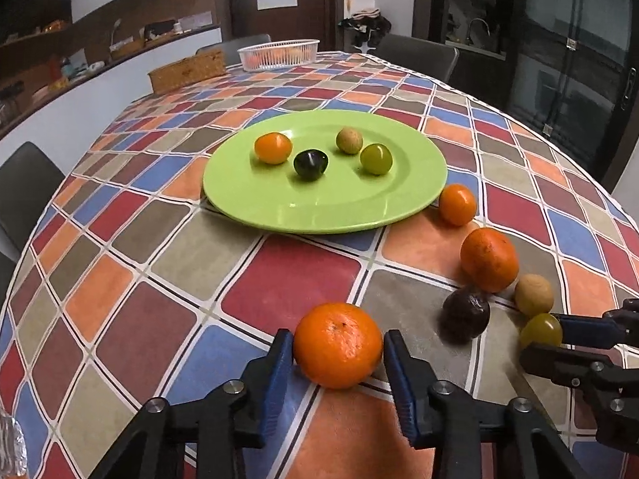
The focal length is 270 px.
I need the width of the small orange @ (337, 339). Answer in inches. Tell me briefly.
The physical width of the small orange @ (337, 339) comes out to 1.5 in.
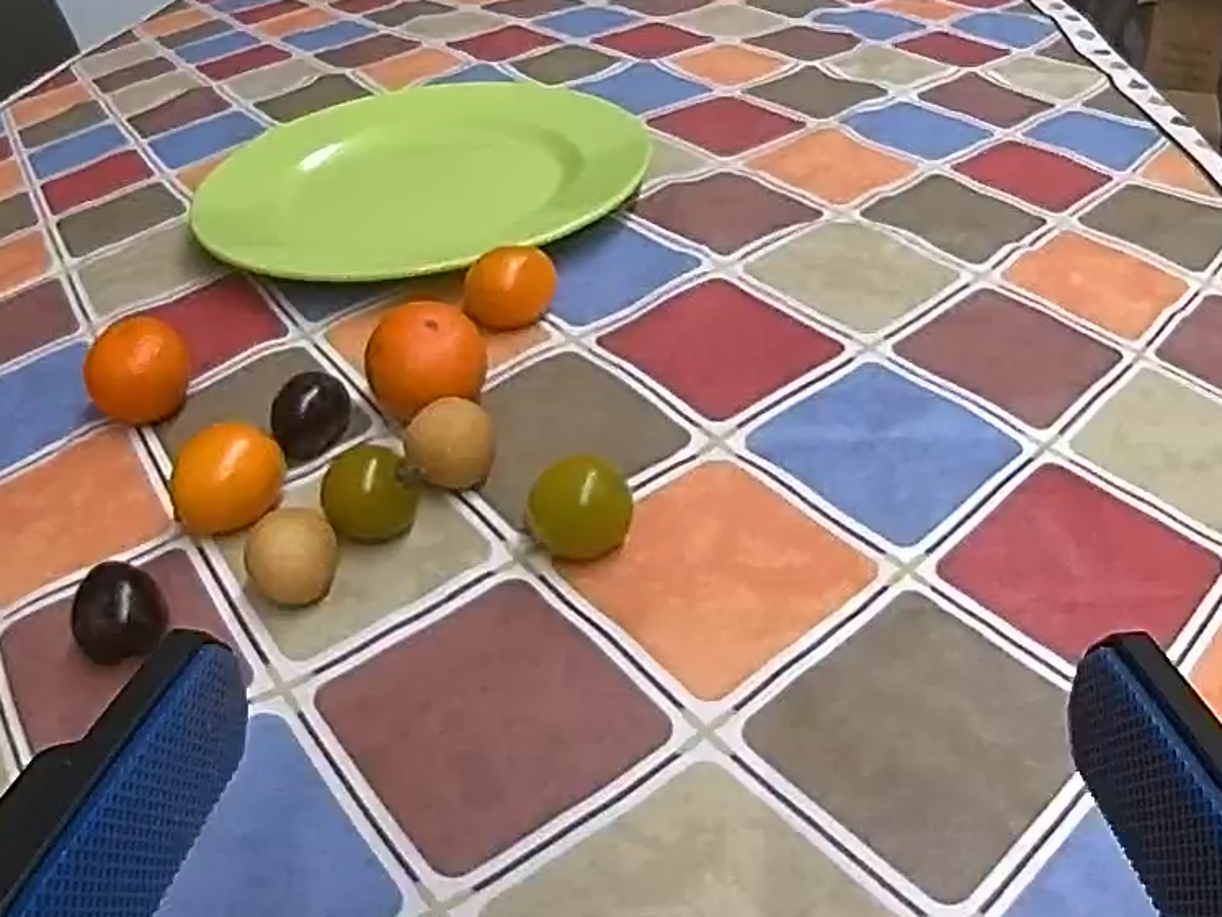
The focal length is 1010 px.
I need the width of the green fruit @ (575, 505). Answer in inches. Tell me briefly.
The physical width of the green fruit @ (575, 505) comes out to 1.1 in.
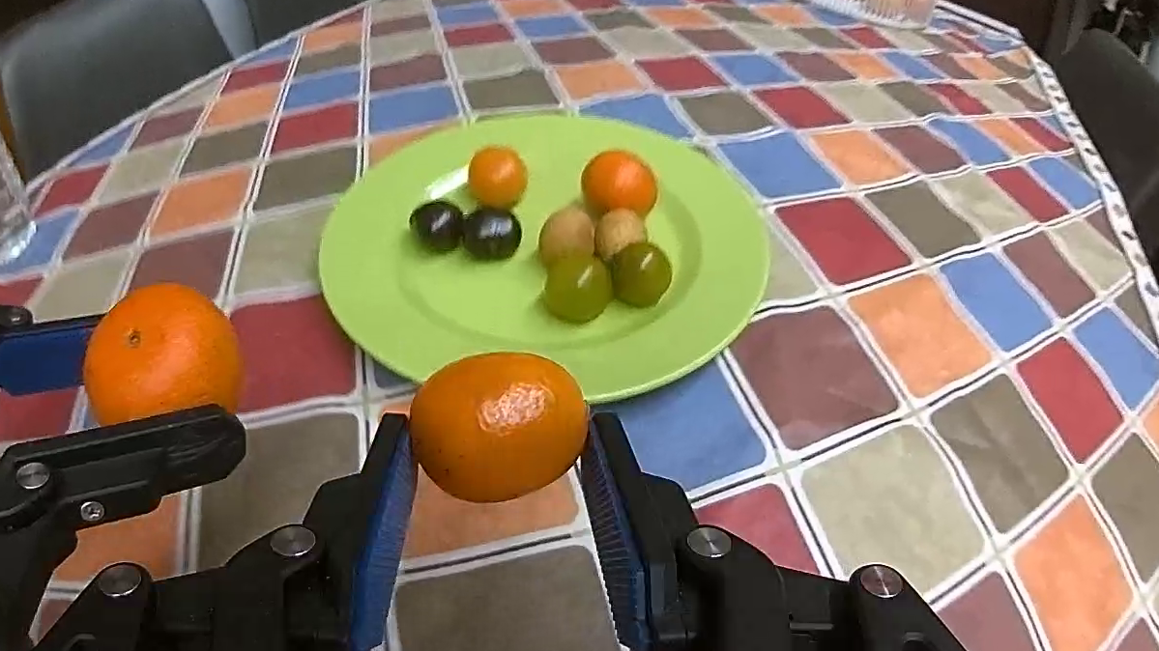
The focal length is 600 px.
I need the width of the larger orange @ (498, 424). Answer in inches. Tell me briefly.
The physical width of the larger orange @ (498, 424) comes out to 1.4 in.
